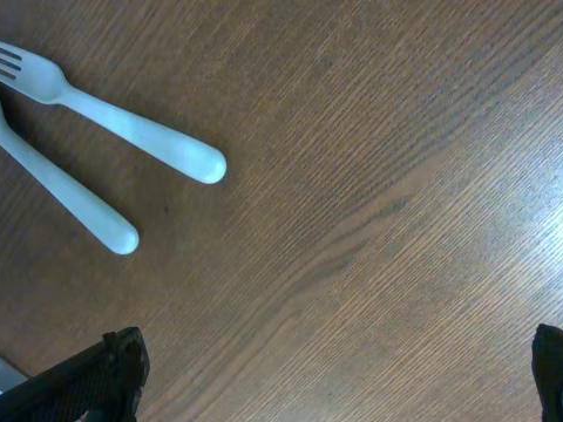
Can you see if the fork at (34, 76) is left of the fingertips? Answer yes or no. Yes.
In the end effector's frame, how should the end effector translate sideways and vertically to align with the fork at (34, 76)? Left 17.6cm, then up 5.0cm.
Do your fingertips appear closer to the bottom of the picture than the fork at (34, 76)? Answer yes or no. Yes.
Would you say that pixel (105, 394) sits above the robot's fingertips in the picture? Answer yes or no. No.
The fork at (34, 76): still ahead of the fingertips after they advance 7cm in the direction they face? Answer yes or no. Yes.
